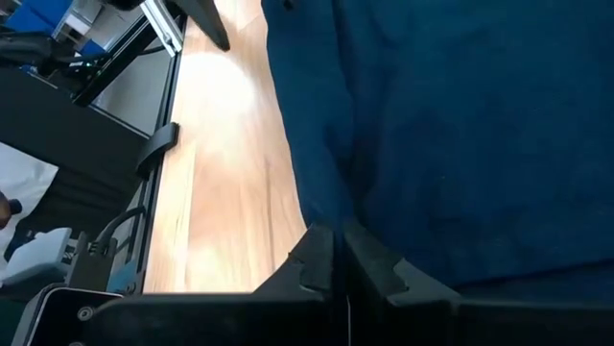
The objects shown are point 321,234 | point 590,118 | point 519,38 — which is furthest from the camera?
point 519,38

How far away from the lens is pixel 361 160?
139 millimetres

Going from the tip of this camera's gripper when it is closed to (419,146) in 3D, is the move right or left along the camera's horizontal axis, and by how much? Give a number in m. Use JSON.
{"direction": "right", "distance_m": 0.036}

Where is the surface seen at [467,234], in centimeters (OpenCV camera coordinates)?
(5.7, 2.1, 11.0)

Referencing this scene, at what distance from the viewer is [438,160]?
0.409 ft

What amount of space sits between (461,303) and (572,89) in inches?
4.83

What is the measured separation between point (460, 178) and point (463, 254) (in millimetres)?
29

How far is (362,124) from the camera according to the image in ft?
0.483

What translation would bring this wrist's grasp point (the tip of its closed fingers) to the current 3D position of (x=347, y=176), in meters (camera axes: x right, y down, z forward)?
(0.007, -0.018, 0.029)

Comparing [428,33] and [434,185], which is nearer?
[434,185]

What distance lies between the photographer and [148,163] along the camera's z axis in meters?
0.259

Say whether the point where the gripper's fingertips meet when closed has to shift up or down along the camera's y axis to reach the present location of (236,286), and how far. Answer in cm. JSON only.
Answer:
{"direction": "down", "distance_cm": 3.5}

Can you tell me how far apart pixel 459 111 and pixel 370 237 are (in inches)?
3.10

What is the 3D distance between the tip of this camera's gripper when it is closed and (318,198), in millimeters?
17

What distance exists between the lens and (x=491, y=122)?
4.87 inches

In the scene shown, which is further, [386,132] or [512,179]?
[386,132]

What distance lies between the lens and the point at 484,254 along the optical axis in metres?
0.105

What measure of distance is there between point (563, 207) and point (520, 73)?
0.192 feet

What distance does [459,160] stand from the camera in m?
0.122

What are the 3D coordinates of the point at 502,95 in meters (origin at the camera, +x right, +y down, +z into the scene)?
(0.080, -0.032, 0.126)

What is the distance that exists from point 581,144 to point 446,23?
0.277 feet

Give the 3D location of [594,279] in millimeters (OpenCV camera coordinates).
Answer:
(85, 31, 91)

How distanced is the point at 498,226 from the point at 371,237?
0.173ft

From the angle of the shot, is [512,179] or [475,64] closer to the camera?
[512,179]

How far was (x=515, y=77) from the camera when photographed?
127mm

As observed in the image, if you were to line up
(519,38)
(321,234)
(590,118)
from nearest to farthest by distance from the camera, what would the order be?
(321,234) → (590,118) → (519,38)

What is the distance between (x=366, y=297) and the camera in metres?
0.071
